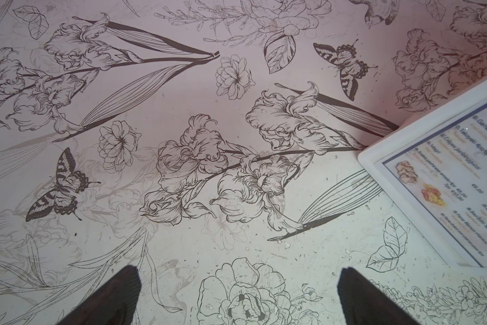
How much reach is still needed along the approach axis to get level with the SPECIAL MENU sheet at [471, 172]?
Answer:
3.8 inches
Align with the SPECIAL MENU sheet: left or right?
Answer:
Right
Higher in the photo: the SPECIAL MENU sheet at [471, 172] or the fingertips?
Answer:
The SPECIAL MENU sheet at [471, 172]
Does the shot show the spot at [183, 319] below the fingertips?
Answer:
Yes
